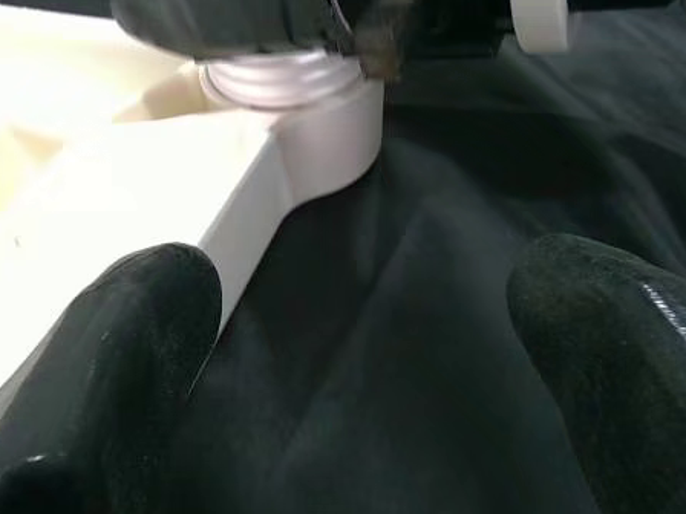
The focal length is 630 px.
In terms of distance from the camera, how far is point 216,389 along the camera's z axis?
14.3 cm

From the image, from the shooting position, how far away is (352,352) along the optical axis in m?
0.147

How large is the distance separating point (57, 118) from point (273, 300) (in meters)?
0.095

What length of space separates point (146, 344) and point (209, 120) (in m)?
0.099

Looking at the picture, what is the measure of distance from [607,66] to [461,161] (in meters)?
0.069

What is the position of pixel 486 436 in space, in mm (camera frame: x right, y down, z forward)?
(30, 38, 132)

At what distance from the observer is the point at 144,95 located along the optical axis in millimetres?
172

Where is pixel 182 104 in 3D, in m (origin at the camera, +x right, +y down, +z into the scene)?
(-0.046, -0.044, 0.174)

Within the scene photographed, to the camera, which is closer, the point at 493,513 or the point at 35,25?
the point at 493,513

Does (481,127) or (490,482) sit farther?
(481,127)

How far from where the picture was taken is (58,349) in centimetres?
6.6

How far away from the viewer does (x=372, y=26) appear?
0.129 m

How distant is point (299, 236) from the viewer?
170 millimetres

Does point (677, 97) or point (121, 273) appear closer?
point (121, 273)

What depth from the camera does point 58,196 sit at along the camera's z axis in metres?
0.153

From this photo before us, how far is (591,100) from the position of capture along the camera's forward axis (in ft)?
0.647

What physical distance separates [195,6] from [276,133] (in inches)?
1.43

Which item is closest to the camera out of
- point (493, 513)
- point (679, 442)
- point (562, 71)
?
point (679, 442)

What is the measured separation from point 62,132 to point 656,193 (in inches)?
6.90

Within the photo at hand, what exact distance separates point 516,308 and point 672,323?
0.109 feet

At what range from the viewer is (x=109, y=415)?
0.201 feet

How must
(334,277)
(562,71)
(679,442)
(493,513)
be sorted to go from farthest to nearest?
(562,71)
(334,277)
(493,513)
(679,442)

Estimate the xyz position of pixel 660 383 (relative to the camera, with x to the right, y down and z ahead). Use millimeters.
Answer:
(33, 13, 67)
